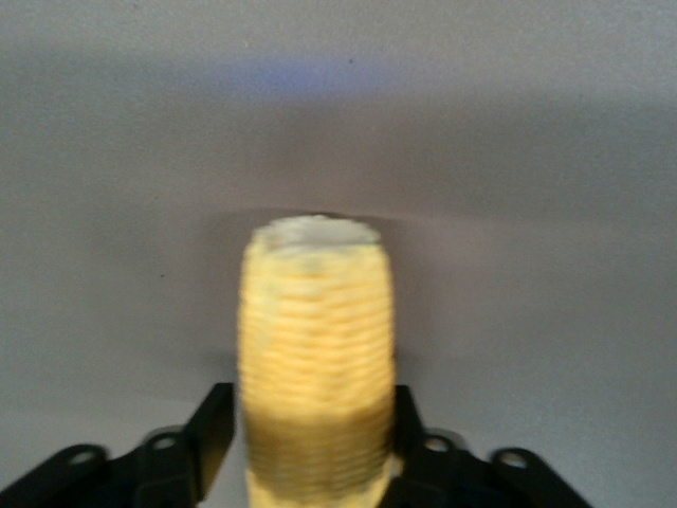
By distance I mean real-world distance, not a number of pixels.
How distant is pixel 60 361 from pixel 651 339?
220 millimetres

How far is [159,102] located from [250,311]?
2.56 inches

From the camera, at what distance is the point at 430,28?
10.4 cm

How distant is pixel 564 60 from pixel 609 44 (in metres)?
0.011

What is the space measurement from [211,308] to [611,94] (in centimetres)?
13.9

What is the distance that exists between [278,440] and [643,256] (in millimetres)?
125

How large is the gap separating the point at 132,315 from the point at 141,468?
0.061 m

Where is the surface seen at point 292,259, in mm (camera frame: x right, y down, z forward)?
(-13, 1, 107)

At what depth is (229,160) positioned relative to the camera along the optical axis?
4.80 inches

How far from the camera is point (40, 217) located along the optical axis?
13.4cm

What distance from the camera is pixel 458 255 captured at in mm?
130

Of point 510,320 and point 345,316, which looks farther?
point 510,320

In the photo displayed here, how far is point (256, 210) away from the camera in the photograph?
0.421 feet

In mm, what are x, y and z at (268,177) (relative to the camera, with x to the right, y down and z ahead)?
(-22, -24, 123)

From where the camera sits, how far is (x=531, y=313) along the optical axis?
0.138 meters

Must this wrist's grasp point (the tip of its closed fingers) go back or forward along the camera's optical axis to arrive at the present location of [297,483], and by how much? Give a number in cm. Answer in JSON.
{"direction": "back", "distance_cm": 4.4}

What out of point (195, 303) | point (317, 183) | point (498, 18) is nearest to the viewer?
point (498, 18)

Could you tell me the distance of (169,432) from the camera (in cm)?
11.9

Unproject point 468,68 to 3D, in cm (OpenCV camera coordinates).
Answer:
(3.3, -4.9, 10.7)

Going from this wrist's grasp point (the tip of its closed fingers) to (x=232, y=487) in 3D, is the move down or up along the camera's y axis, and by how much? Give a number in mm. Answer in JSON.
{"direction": "down", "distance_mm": 48}

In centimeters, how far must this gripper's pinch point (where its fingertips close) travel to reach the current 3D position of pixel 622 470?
13.1

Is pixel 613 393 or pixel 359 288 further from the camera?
pixel 613 393

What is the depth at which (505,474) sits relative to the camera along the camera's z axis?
100 millimetres

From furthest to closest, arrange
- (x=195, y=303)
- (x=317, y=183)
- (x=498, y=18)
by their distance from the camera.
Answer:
(x=195, y=303)
(x=317, y=183)
(x=498, y=18)

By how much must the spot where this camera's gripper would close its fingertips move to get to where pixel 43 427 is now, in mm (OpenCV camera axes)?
(-121, 16, 16)

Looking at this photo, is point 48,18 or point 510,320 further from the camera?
point 510,320

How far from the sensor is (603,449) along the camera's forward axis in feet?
0.538
